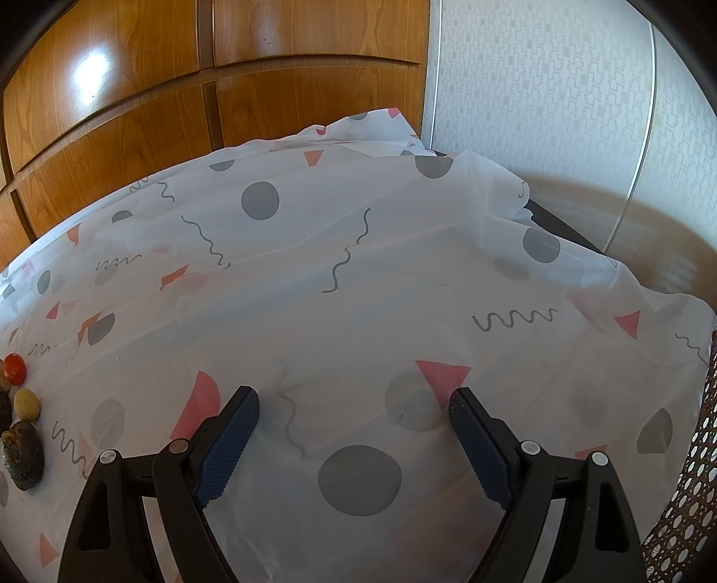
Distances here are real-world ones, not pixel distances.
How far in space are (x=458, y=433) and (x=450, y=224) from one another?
15.6 cm

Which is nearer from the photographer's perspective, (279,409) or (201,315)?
(279,409)

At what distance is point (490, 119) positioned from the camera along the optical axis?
1.083ft

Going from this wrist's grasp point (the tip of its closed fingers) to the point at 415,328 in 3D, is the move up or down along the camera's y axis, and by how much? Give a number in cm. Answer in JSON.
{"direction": "up", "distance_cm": 2.8}

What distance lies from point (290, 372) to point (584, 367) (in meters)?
0.167

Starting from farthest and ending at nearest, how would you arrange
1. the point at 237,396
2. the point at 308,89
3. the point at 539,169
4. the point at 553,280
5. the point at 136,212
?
the point at 308,89, the point at 539,169, the point at 136,212, the point at 553,280, the point at 237,396

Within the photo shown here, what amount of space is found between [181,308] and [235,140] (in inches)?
12.89

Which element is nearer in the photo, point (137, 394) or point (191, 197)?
point (137, 394)

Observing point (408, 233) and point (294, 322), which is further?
point (408, 233)

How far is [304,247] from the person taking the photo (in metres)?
0.189

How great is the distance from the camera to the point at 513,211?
201 mm

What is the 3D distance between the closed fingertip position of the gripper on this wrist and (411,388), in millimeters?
28

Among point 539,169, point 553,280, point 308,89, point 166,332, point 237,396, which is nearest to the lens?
point 237,396

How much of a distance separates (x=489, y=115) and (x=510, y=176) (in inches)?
10.27

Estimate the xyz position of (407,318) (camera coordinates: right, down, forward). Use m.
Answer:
(0.030, 0.003, 0.147)

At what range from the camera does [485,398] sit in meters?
0.113

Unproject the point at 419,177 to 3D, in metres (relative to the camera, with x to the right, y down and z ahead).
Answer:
(0.050, -0.100, 0.184)

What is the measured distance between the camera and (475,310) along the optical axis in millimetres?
151

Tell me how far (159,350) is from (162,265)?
3.72 inches

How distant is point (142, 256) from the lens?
0.198m

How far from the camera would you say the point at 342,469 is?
94mm

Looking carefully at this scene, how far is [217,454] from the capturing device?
70mm

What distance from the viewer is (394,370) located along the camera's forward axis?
0.413 ft

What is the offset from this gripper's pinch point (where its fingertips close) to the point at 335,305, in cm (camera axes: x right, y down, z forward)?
(-1.0, -4.0, 2.4)

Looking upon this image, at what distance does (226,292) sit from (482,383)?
15.4cm

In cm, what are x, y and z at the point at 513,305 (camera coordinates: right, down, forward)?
(10.3, -0.4, 15.4)

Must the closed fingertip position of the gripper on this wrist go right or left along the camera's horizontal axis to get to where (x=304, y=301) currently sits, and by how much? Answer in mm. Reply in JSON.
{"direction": "left", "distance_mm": 28}
